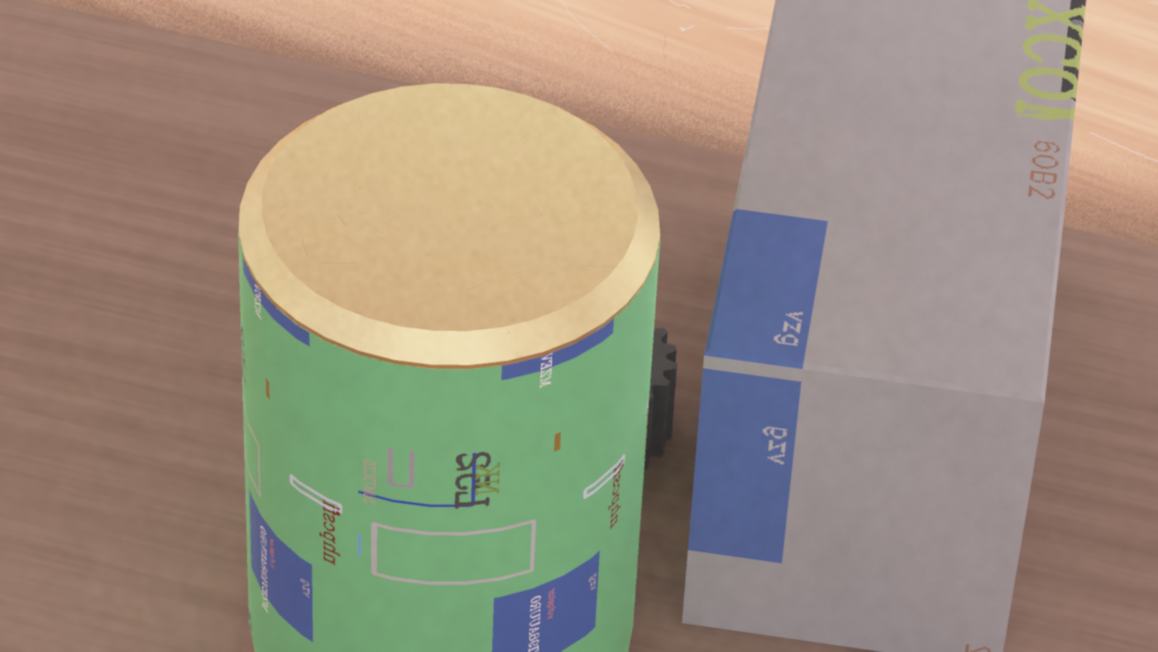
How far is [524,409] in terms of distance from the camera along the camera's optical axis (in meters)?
0.67

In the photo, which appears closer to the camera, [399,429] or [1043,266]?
[399,429]

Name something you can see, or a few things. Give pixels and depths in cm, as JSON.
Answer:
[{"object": "can", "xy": [445, 377], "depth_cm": 66.0}]

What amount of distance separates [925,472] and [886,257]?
4.2 centimetres

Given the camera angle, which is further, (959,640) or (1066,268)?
(1066,268)

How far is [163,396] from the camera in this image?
802 mm

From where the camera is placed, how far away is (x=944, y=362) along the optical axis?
711mm

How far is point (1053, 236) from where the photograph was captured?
0.74 meters

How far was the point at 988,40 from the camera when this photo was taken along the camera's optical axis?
78.1 cm

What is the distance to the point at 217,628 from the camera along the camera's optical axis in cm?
75.6

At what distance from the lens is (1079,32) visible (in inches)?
30.87

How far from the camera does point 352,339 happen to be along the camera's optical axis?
2.167ft

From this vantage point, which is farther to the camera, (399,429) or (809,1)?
(809,1)

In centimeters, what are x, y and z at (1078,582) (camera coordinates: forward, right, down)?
(77.3, 9.9, 5.1)

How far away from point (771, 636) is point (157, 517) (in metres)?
0.12

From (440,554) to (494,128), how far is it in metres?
0.08

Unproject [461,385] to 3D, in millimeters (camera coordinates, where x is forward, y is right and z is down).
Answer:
(662, -20, 10)

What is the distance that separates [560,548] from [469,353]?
0.181ft
